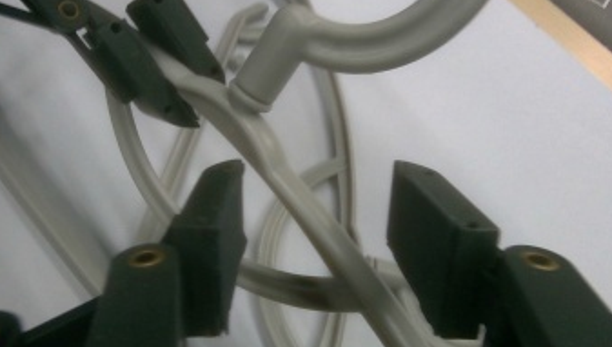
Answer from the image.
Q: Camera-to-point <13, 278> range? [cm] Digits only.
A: 16.2
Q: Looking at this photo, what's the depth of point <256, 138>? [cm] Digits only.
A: 8.8
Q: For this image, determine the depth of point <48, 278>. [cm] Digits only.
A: 16.6
